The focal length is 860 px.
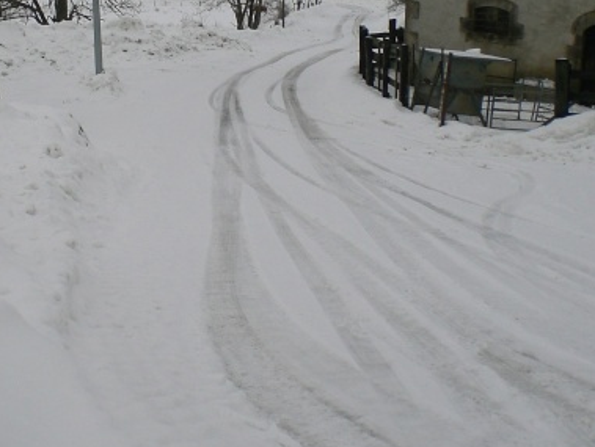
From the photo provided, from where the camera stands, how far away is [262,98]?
71.3 feet

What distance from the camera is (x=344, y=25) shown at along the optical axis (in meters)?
51.4

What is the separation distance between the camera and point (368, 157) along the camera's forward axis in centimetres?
1463

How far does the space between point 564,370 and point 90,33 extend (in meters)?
25.6

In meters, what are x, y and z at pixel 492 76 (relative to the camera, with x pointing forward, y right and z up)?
(22.08, 4.98, 3.80)

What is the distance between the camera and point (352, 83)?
24423 millimetres

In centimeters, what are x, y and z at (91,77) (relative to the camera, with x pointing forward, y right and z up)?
(2252, -545, 387)

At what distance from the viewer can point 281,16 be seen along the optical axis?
173 feet

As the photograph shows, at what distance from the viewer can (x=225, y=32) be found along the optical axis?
126 feet

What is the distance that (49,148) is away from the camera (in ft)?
38.3

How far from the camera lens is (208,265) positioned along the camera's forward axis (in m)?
9.29

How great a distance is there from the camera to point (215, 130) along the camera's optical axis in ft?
56.1

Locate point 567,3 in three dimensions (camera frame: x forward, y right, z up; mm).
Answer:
(22022, 6928, 5659)
